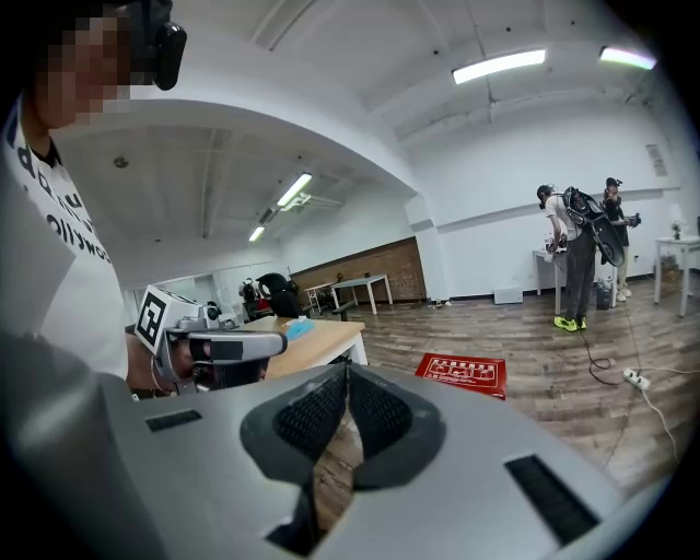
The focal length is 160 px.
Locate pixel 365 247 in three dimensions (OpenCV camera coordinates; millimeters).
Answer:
(428, -864, 4024)

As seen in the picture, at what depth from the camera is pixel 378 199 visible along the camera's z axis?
351.0 centimetres

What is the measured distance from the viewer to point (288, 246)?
6.213 meters

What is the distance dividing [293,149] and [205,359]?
3516mm

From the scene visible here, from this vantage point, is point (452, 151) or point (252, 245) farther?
point (252, 245)

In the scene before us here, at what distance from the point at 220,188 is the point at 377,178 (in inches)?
123.28

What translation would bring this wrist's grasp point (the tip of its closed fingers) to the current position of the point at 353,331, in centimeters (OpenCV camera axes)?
(3.1, 17.0, 61.9)

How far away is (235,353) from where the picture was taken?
137 mm

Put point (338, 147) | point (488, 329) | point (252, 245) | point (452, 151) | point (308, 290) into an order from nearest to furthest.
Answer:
point (338, 147), point (488, 329), point (452, 151), point (308, 290), point (252, 245)

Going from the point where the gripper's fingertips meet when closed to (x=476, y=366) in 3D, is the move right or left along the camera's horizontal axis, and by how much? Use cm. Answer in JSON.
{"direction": "right", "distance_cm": 52.1}

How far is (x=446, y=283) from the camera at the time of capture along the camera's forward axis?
287.5cm

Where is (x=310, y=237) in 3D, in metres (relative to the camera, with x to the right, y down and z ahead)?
(-1.270, -1.476, 5.270)

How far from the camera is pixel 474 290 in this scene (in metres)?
2.629

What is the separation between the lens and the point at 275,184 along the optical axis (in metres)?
3.384

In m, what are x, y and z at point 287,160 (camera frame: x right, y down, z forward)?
(-1.125, -2.244, 2.519)

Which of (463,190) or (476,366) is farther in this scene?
(463,190)

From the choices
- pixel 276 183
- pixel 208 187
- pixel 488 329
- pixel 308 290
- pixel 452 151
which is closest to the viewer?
pixel 488 329

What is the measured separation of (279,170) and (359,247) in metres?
2.576

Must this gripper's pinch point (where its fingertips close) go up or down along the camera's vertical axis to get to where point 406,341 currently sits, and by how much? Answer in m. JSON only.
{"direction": "down", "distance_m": 0.693}

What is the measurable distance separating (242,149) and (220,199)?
1.906 metres

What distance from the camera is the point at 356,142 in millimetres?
1425

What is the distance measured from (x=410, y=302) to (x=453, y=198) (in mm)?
2308

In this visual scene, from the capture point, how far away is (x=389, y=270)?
12.470 ft

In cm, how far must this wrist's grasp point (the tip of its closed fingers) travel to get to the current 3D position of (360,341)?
70.0

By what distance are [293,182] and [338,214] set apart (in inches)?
68.35

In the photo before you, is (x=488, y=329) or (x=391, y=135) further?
(x=391, y=135)

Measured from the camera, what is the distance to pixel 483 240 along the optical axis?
236.2 cm
